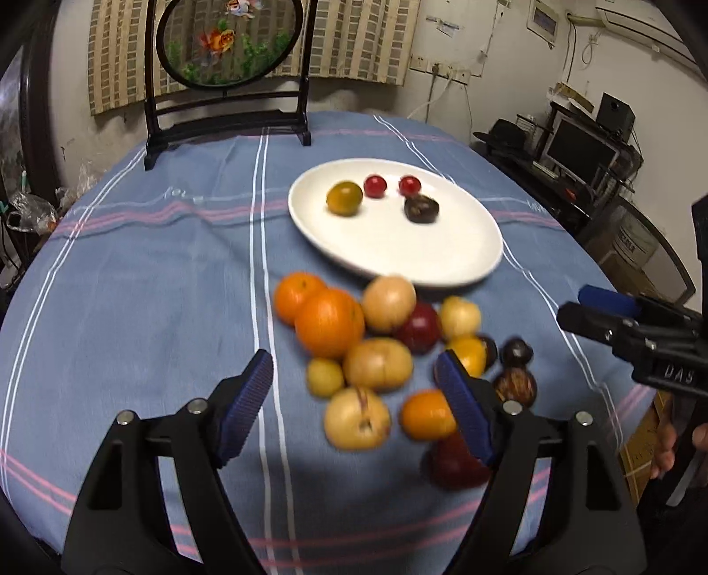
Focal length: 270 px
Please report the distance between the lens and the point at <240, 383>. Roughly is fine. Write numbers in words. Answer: Nine centimetres.
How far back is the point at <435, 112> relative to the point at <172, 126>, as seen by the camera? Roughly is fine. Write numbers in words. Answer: Seventy-two centimetres.
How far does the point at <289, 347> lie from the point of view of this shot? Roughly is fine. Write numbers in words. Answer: Twenty centimetres.
